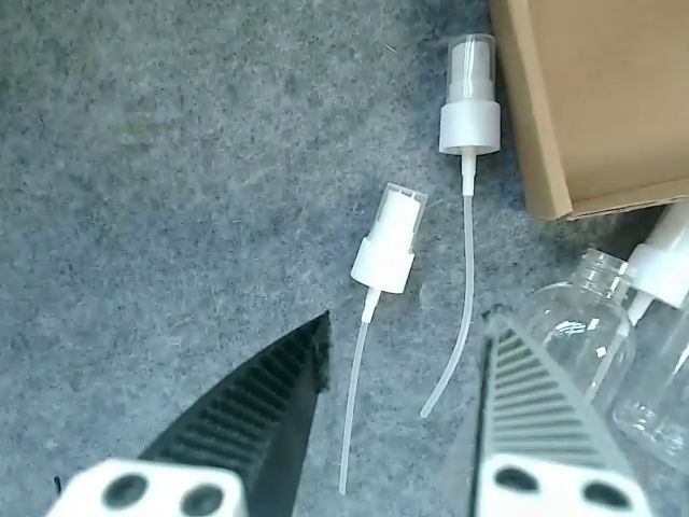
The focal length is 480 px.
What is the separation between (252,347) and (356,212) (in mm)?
79

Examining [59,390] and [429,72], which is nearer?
[429,72]

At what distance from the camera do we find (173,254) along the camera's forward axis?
0.223 meters

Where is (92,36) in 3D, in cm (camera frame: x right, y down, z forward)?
(-11.0, -9.7, 21.3)

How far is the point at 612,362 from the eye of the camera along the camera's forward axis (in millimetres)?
200

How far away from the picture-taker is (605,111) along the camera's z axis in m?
0.186

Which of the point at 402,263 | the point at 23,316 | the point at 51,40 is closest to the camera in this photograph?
the point at 402,263

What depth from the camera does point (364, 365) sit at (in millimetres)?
217

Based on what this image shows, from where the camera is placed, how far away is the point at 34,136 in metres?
0.225

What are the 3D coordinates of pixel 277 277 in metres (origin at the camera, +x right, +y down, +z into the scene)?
(-0.030, 0.009, 0.217)

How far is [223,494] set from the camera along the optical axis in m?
0.074

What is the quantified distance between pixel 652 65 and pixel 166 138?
0.197m

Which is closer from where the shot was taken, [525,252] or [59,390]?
[525,252]

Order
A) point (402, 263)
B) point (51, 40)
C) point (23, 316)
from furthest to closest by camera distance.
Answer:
point (23, 316) > point (51, 40) > point (402, 263)

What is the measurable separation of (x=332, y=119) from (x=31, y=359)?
190mm

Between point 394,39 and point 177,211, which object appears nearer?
point 394,39

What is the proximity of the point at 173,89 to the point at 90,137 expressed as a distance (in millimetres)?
45

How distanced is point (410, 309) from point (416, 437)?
2.32 inches

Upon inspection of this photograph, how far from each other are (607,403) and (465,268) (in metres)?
0.081

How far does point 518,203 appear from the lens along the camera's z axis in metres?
0.197

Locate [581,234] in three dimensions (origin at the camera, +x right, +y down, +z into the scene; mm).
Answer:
(95, -9, 195)

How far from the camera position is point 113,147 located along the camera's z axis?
22.0 centimetres

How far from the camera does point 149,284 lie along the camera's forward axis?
22.7 cm
